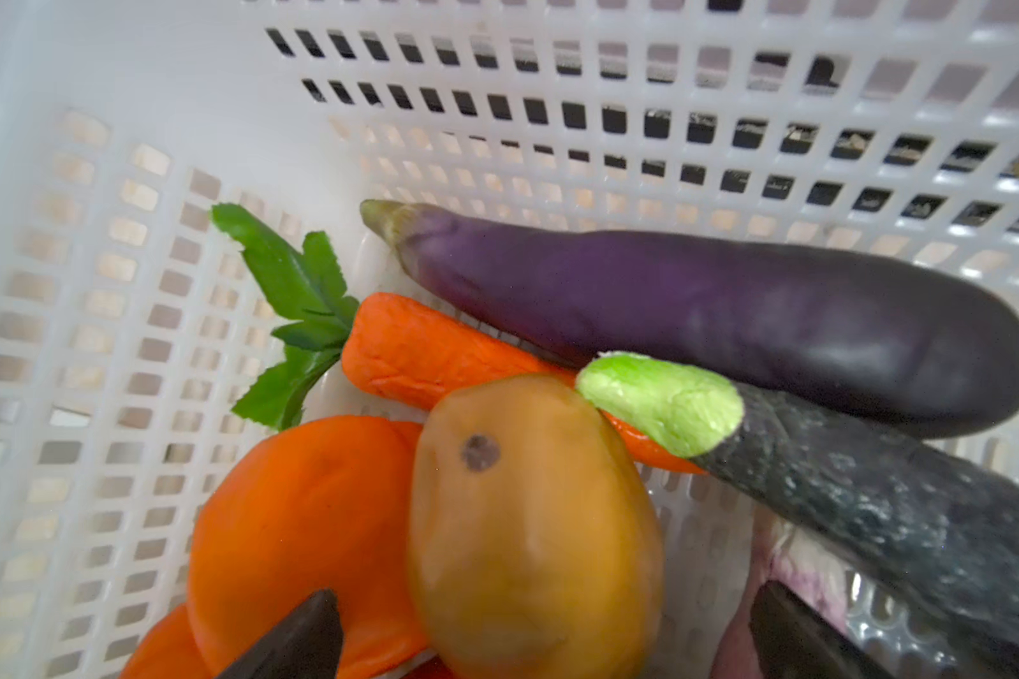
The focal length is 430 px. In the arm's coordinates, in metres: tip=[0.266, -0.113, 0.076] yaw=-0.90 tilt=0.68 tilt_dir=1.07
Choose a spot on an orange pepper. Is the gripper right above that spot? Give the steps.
Orange pepper: at (306, 516)
Where the gripper would land: (541, 608)
Error right in the image ≈ -0.060 m
Error up in the image ≈ 0.017 m
Image right, in the arm's axes = (cos(yaw), sin(yaw)) = (cos(-0.90), sin(-0.90)) = (0.622, -0.783)
Image up, in the arm's axes = (-sin(yaw), cos(yaw)) = (0.783, 0.622)
Move = error right × image right + error up × image up = -0.060 × (0.622, -0.783) + 0.017 × (0.783, 0.622) = (-0.024, 0.058) m
Target = tip + move = (0.266, -0.113) + (-0.024, 0.058) = (0.242, -0.055) m
Length of the move = √((-0.024)² + 0.058²) = 0.063 m
Lined up (within 0.02 m)? 0.063 ≥ 0.02, so no
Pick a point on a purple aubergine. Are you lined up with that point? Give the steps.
Purple aubergine: at (876, 336)
Where the gripper would land: (541, 608)
Error right in the image ≈ 0.073 m
Error up in the image ≈ 0.055 m
Image right, in the arm's axes = (cos(yaw), sin(yaw)) = (cos(-0.90), sin(-0.90)) = (0.622, -0.783)
Image up, in the arm's axes = (-sin(yaw), cos(yaw)) = (0.783, 0.622)
Move = error right × image right + error up × image up = 0.073 × (0.622, -0.783) + 0.055 × (0.783, 0.622) = (0.088, -0.023) m
Target = tip + move = (0.266, -0.113) + (0.088, -0.023) = (0.354, -0.136) m
Length of the move = √(0.088² + (-0.023)²) = 0.091 m
Lined up (within 0.02 m)? 0.091 ≥ 0.02, so no
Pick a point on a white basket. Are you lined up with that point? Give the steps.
White basket: at (944, 134)
Where the gripper would land: (541, 608)
Error right in the image ≈ 0.084 m
Error up in the image ≈ 0.090 m
Image right, in the arm's axes = (cos(yaw), sin(yaw)) = (cos(-0.90), sin(-0.90)) = (0.622, -0.783)
Image up, in the arm's axes = (-sin(yaw), cos(yaw)) = (0.783, 0.622)
Move = error right × image right + error up × image up = 0.084 × (0.622, -0.783) + 0.090 × (0.783, 0.622) = (0.123, -0.010) m
Target = tip + move = (0.266, -0.113) + (0.123, -0.010) = (0.389, -0.123) m
Length of the move = √(0.123² + (-0.010)²) = 0.123 m
Lined up (within 0.02 m)? 0.123 ≥ 0.02, so no
